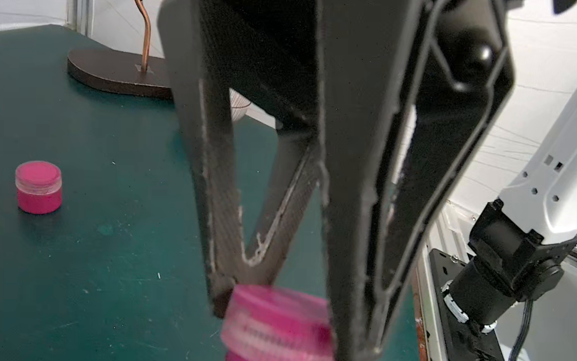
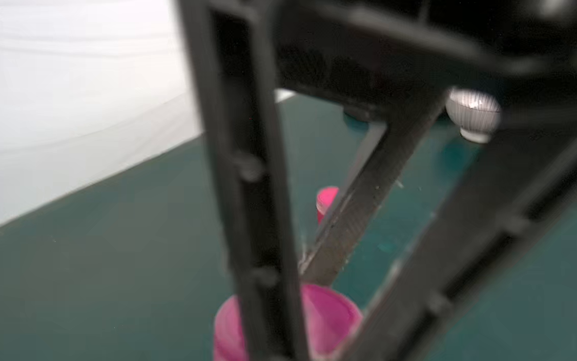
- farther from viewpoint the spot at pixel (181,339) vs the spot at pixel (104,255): The spot at pixel (104,255).
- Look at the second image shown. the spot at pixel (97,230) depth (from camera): 40cm.
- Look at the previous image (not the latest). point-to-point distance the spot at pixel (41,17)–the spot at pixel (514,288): 83cm.
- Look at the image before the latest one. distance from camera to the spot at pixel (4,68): 48cm.
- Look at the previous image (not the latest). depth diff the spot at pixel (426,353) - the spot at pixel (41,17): -27cm.
